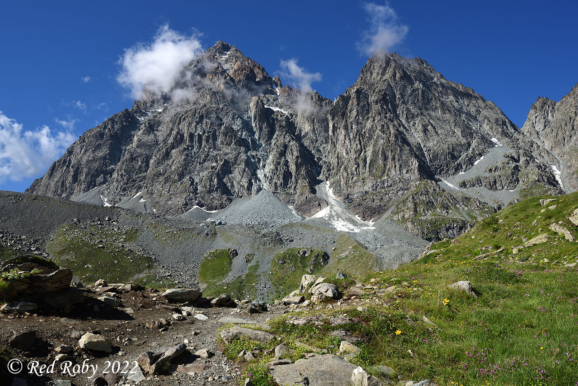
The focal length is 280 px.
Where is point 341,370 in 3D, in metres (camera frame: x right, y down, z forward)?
(1.48, 5.01, 7.78)

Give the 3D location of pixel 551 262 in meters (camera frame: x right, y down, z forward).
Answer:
(17.84, 4.72, 18.80)

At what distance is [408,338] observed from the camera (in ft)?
30.0

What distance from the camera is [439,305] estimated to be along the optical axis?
11141mm

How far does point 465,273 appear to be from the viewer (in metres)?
15.0

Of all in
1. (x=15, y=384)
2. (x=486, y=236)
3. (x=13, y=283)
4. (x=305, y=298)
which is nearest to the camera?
(x=15, y=384)

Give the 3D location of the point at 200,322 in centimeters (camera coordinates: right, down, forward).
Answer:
(-548, 799, 1703)

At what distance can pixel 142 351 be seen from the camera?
12125 mm

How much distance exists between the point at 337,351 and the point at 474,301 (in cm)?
664

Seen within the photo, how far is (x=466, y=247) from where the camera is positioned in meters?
29.1

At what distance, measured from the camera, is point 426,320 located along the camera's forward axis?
10.4 metres

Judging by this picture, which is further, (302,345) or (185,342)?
(185,342)

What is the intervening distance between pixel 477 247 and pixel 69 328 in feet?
107

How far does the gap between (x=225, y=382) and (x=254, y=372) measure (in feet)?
4.29

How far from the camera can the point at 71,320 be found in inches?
553

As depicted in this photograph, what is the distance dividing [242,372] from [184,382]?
6.55 ft

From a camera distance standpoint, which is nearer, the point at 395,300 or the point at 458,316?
the point at 458,316

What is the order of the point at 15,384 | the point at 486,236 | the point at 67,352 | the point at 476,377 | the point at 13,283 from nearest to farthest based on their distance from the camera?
the point at 476,377 < the point at 15,384 < the point at 67,352 < the point at 13,283 < the point at 486,236

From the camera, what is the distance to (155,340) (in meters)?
13.6

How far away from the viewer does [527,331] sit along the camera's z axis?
8.45 meters

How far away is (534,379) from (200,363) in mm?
9850

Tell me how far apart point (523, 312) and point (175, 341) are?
14.5 meters
